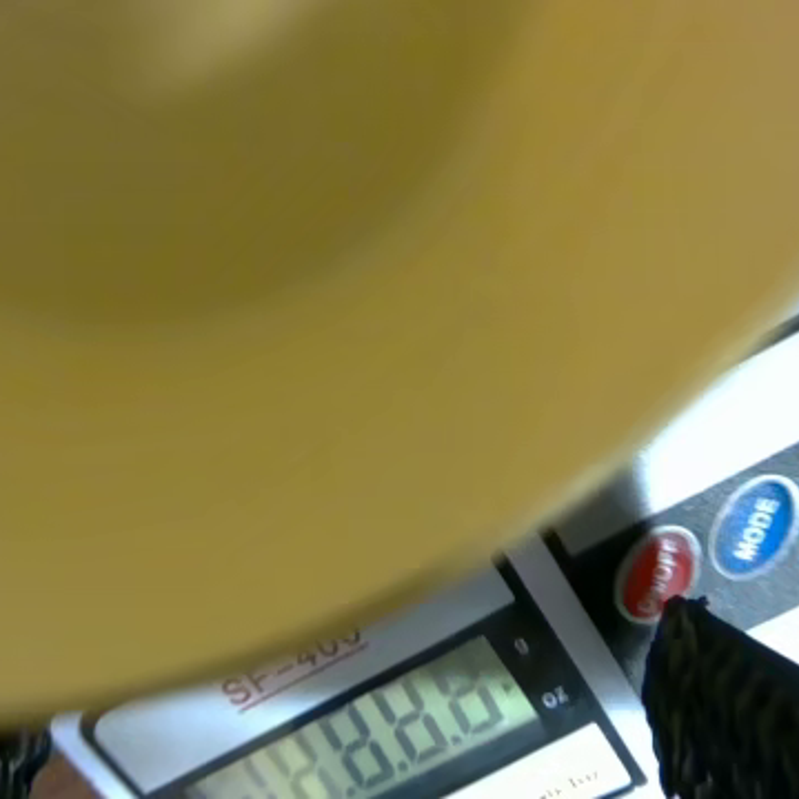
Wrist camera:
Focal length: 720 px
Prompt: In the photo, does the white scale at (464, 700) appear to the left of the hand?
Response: No.

